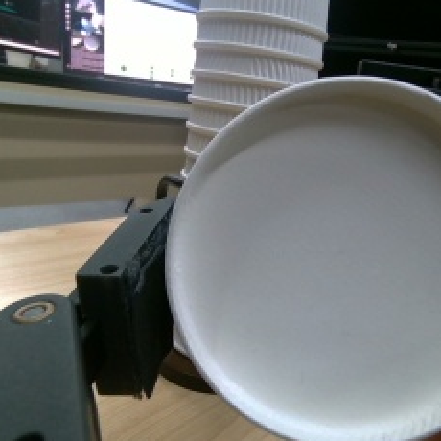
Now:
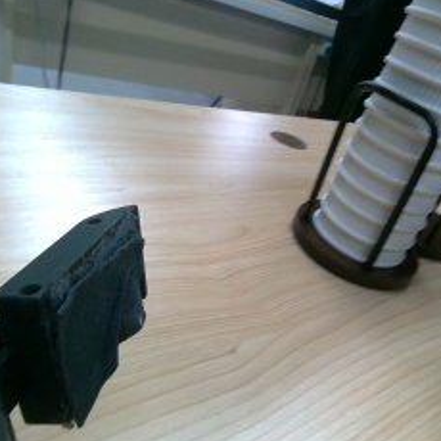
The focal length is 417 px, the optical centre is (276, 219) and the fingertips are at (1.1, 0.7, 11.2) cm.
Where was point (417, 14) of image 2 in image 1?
[201, 74]
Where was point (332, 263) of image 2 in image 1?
[185, 378]
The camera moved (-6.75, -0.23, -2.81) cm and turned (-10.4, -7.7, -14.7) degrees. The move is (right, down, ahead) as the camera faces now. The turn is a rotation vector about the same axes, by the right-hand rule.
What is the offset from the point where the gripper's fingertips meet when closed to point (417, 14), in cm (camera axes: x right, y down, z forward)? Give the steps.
In image 1: (201, 74)
Lens distortion: small
Corrected for the turn = (201, 74) rotated by (10.4, 7.7, 14.7) degrees = (306, -24)
Shift in x = 306 − 417 = -111 px
Pixels from centre = 306 − 276 = 30 px
Depth = (focal length × move right − pixels from centre × move ahead) / shift = (417 × (-6.75) − 30 × (-2.81)) / (-111) = (-2814.75 − (-84.3)) / (-111) = -2730.45 / (-111) = 24.6 cm
Right of the camera = (x − centre x) × depth / focal length = (417 − 276) × 24.6 / 417 = 8.3 cm
Down from the camera = (y − centre y) × depth / focal length = (14 − 219) × 24.6 / 417 = -12.1 cm
Offset = (right, down, depth) − fingertips = (8.3, -12.1, 24.6) − (1.1, 0.7, 11.2) = (7.2, -12.8, 13.4) cm
Would closing now pinch that exact spot? no
